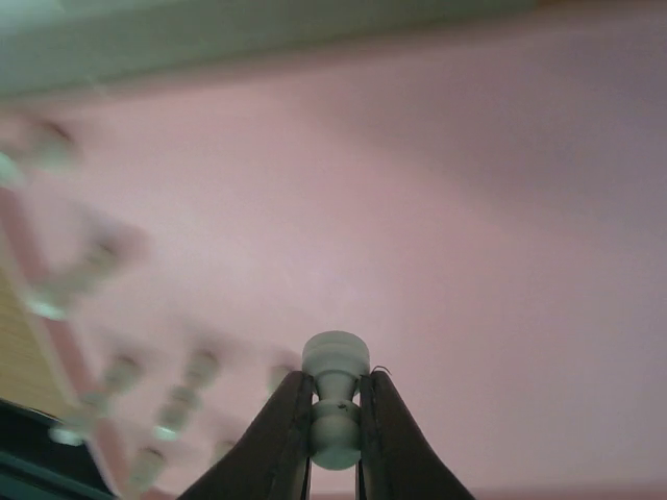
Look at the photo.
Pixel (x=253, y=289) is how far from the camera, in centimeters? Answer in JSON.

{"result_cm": 17.9}

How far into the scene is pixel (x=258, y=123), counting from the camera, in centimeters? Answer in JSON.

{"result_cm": 15.3}

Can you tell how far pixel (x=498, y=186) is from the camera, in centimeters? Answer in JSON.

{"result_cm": 15.4}

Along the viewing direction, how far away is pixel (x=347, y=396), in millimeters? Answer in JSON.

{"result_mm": 89}

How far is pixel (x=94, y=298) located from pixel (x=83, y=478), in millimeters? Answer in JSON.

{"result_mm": 131}

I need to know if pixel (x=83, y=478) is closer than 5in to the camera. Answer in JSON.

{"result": false}

